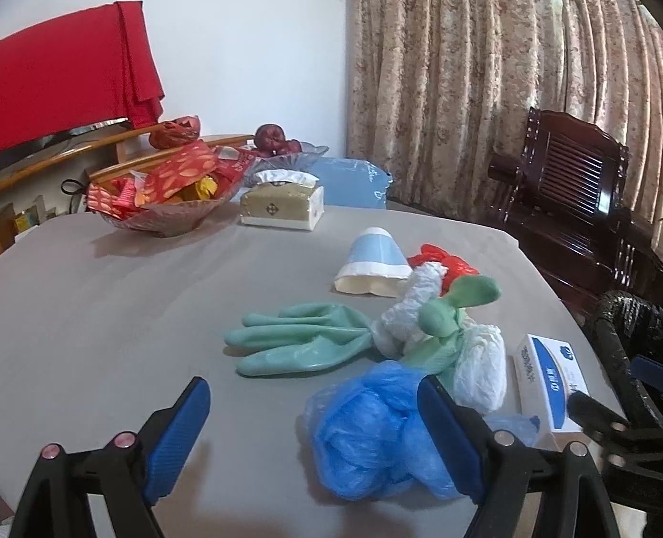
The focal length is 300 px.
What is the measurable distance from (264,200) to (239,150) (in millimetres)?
137

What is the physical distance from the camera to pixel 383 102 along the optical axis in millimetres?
2014

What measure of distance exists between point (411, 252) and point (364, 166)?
2.113 feet

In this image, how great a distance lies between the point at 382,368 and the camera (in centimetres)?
15.6

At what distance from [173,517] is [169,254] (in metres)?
0.349

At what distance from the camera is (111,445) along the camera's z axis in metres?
0.055

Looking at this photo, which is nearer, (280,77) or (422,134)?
(280,77)

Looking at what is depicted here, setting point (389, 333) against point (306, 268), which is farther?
point (306, 268)

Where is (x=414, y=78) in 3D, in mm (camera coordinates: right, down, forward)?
(641, -1447, 1808)

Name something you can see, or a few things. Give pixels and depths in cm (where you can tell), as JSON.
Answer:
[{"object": "tissue box", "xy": [282, 205], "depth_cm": 43.3}, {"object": "grey table", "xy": [74, 317], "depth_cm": 24.4}, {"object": "red bag", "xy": [439, 256]}, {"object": "blue paper cup", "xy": [376, 260], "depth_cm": 30.4}, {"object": "crumpled blue plastic bag", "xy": [376, 441], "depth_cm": 12.3}]

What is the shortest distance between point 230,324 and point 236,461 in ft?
0.445

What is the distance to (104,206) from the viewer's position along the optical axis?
1.123 feet

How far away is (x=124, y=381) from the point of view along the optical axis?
0.607 feet

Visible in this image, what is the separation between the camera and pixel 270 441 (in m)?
0.163

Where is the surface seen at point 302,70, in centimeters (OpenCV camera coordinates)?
(-19.9, -155.6, 190.1)

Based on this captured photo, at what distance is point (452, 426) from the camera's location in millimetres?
77

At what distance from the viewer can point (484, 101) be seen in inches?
60.69

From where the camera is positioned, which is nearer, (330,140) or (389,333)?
(389,333)
